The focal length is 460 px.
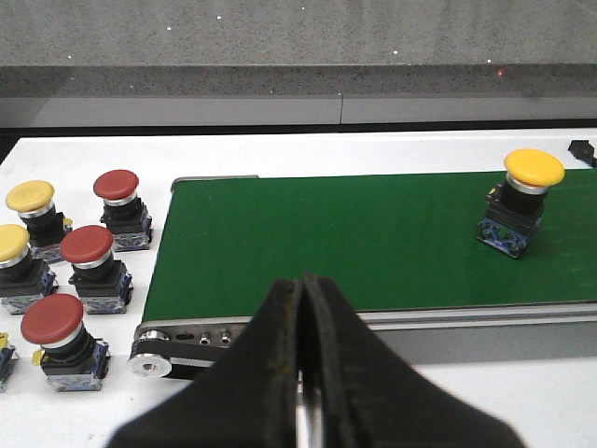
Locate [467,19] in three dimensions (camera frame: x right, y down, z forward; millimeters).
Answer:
(236, -258, 647)

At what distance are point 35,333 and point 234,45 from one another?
0.41 meters

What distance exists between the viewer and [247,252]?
351 millimetres

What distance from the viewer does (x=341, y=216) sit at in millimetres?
382

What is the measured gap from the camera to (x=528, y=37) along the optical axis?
595mm

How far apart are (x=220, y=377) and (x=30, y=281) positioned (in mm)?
364

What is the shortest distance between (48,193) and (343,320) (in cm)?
37.8

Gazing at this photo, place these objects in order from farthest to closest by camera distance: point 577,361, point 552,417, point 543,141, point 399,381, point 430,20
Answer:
point 430,20 > point 543,141 > point 577,361 > point 552,417 > point 399,381

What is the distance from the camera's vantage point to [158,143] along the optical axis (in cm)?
58.3

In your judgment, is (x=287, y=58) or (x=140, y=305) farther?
(x=287, y=58)

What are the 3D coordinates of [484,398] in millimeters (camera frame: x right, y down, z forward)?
(135, 142, 337)

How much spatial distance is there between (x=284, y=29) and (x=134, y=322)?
422 millimetres

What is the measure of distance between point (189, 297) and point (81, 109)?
37.2 centimetres

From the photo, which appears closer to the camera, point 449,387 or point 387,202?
point 449,387

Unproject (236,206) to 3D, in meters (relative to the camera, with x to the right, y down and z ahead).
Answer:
(-0.054, 0.003, 0.390)

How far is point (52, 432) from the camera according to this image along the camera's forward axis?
0.32 m

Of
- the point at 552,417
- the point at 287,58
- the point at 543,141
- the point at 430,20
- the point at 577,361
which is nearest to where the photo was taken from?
the point at 552,417

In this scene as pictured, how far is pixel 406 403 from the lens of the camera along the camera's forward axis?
2.51 inches

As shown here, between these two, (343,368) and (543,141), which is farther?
(543,141)

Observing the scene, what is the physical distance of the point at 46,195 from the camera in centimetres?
39.3

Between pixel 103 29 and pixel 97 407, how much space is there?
0.48 meters

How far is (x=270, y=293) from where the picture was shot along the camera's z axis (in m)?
0.11

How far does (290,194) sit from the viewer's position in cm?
40.3
